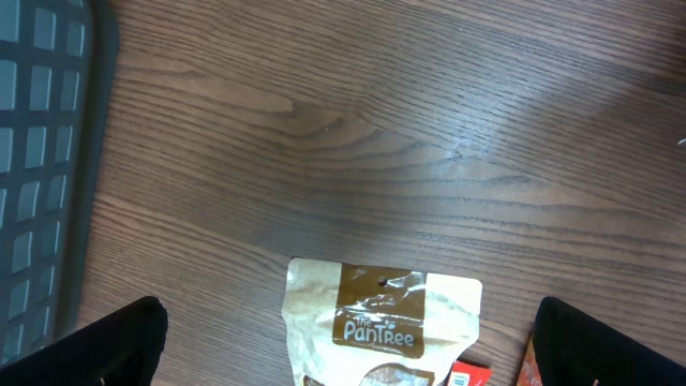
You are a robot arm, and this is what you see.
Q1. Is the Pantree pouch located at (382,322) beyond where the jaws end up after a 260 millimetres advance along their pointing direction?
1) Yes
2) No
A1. 2

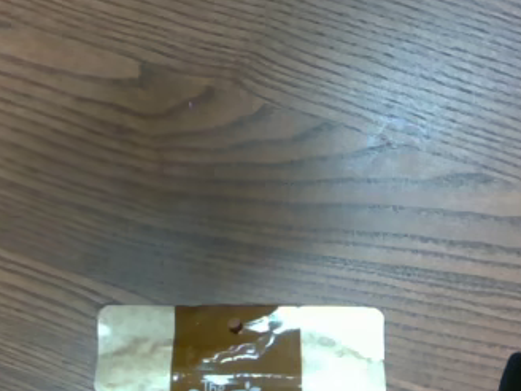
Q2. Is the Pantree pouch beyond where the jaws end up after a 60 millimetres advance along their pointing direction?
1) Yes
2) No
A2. 1

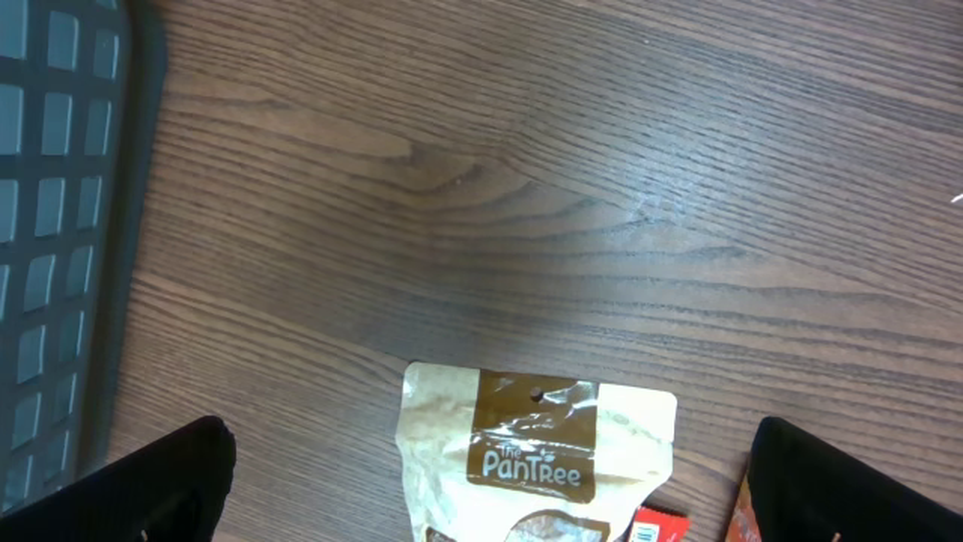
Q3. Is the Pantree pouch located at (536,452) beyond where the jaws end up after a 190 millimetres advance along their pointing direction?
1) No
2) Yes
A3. 1

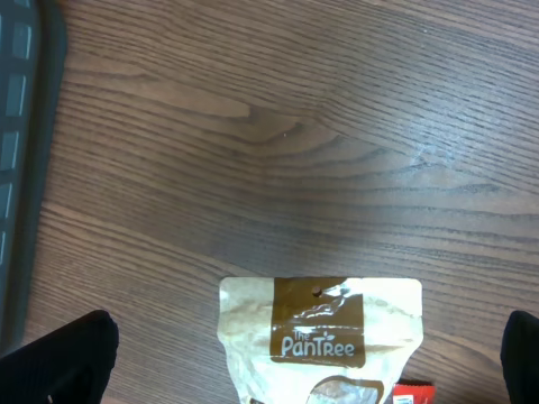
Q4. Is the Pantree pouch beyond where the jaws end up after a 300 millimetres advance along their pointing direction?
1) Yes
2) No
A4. 2

